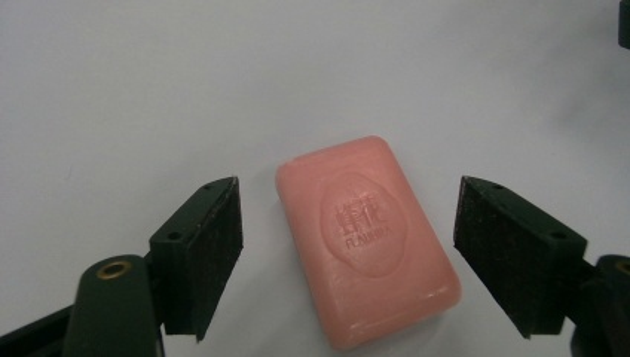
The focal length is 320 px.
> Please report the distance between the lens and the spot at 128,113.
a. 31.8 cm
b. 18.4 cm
b.
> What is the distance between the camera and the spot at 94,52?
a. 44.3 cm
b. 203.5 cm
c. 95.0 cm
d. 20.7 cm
d.
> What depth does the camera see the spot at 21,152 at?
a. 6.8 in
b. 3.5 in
a.
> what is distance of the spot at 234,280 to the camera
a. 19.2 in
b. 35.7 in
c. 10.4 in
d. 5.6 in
d.
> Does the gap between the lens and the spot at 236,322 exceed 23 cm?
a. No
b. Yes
a.
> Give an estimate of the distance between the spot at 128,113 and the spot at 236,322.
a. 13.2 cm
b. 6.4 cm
a.
